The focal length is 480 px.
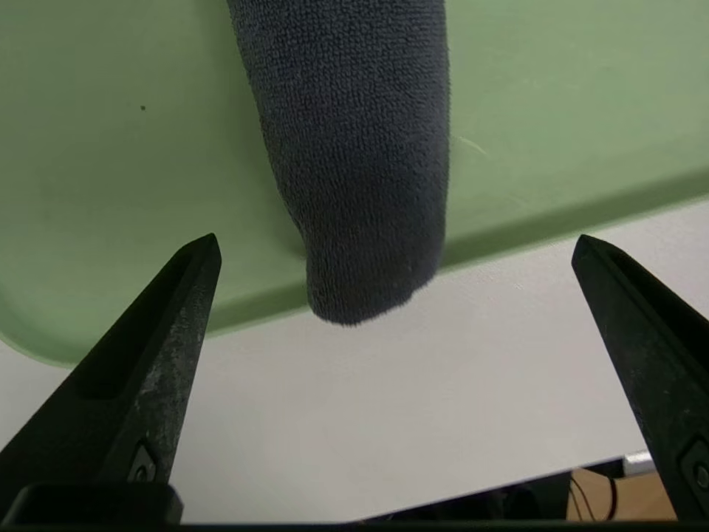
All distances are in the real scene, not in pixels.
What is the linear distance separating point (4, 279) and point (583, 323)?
242mm

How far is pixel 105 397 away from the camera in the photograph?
0.07m

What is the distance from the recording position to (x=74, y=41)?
152mm

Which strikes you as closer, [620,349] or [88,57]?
[620,349]

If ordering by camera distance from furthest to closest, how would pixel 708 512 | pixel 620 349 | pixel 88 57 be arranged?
pixel 88 57 > pixel 620 349 > pixel 708 512

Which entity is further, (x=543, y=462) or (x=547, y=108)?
(x=543, y=462)

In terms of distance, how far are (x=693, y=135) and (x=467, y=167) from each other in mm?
84

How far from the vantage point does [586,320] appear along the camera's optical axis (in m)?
0.21

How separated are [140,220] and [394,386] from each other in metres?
0.13

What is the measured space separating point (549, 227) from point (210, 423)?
0.18 meters

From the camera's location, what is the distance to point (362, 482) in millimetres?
249

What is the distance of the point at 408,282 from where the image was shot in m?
0.14

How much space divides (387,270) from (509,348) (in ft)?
0.34

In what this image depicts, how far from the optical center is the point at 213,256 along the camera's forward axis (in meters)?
0.12

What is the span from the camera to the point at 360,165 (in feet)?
0.41

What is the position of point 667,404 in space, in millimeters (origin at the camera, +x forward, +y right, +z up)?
(85, 56, -25)

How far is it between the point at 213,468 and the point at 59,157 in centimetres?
16.2

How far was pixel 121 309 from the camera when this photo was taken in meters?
0.20

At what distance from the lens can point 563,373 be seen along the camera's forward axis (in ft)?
0.73

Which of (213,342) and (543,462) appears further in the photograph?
(543,462)

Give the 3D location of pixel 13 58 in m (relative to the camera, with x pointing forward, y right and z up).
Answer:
(0.153, -0.111, 0.068)

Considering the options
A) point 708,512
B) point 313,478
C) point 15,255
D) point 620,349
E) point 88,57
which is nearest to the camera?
point 708,512

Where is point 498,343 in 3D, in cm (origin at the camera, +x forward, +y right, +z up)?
(21.3, 6.5, -3.5)
